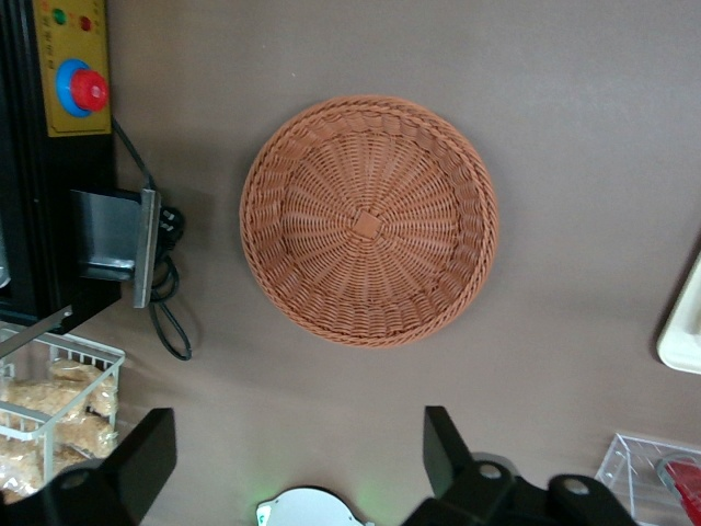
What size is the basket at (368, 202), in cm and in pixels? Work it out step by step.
Actual size: about 28.7 cm
Edges: (241, 221), (496, 221)
Apparent size = 496 - 241 = 255 px
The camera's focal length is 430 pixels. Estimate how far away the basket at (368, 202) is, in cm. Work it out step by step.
Depth = focal length * actual size / apparent size = 430 * 28.7 / 255 = 48.4 cm
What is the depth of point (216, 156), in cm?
53.1
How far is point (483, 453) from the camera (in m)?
0.636
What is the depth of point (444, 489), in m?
0.118
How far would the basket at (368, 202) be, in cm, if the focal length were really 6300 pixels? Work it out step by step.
Depth = focal length * actual size / apparent size = 6300 * 28.7 / 255 = 709.1 cm
